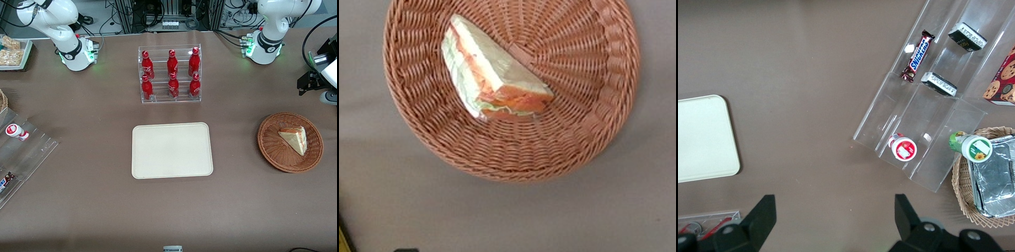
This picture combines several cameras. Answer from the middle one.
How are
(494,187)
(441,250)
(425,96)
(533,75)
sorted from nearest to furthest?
(533,75) → (425,96) → (494,187) → (441,250)

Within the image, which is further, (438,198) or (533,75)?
(438,198)

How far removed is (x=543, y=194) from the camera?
25.62 inches

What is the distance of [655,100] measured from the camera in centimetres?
57.6

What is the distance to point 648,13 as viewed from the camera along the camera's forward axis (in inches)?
21.48

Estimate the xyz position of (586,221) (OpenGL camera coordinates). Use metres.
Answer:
(0.109, -0.131, -0.650)

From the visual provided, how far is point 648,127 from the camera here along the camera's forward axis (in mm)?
589

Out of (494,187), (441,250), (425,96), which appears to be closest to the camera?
(425,96)

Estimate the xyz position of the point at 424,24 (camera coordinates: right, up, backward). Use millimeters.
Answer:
(-96, 122, -590)

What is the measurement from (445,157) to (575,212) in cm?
19.0

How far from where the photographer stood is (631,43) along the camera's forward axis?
0.508 m

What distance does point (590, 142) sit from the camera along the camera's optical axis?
1.847ft

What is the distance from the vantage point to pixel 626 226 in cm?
64.0

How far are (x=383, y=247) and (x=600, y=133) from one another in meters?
0.367

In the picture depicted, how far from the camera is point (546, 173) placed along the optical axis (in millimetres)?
575

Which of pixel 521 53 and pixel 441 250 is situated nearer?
pixel 521 53

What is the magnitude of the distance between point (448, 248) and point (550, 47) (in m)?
0.328

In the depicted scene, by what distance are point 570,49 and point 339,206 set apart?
395mm

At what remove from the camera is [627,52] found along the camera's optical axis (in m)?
0.516

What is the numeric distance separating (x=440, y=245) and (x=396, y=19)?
325 mm

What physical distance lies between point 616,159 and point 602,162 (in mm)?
18

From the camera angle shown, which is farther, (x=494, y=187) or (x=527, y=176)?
(x=494, y=187)

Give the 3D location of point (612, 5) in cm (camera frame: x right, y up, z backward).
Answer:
(11.4, 13.1, -50.2)
